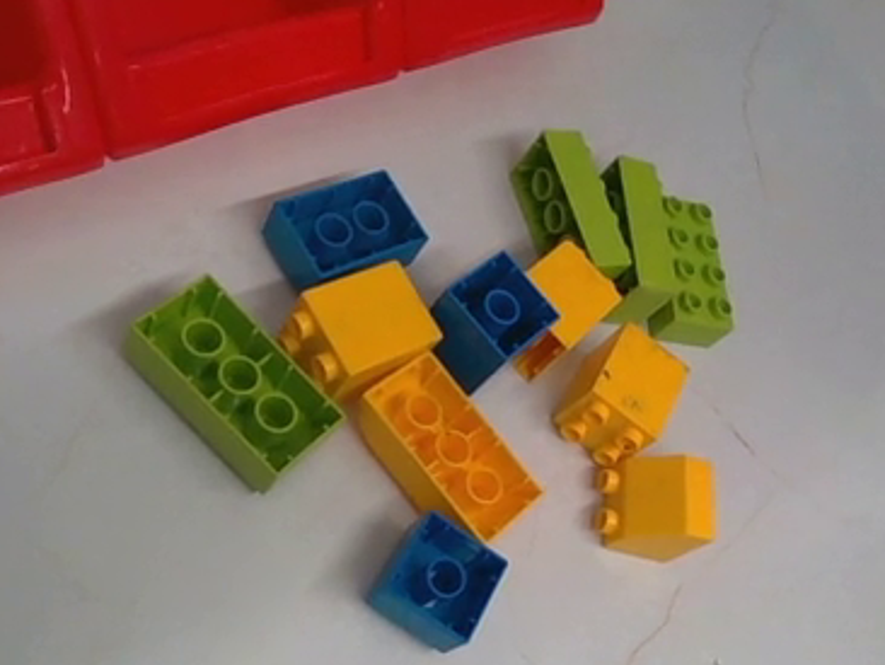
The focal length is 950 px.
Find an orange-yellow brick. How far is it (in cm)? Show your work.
Location: (438, 448)
Edge pixels: (384, 380), (503, 529)
Size in the image = √((503 − 384)² + (529 − 380)²) = 191 px
Actual size ≈ 6.4 cm
Distance from the camera = focal length × actual size ÷ size in the image = 950 × 6.4 ÷ 191 = 31.8 cm
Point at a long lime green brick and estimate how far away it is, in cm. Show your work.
Location: (201, 351)
Edge pixels: (158, 308), (301, 455)
Size in the image = √((301 − 158)² + (455 − 308)²) = 205 px
Actual size ≈ 6.2 cm
Distance from the camera = focal length × actual size ÷ size in the image = 950 × 6.2 ÷ 205 = 28.7 cm
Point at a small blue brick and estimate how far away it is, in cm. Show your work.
Location: (346, 226)
Edge pixels: (272, 249), (412, 211)
Size in the image = √((412 − 272)² + (249 − 211)²) = 145 px
Actual size ≈ 5.3 cm
Distance from the camera = focal length × actual size ÷ size in the image = 950 × 5.3 ÷ 145 = 34.7 cm
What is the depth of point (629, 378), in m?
0.357
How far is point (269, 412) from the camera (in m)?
0.299
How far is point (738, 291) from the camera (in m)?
0.452
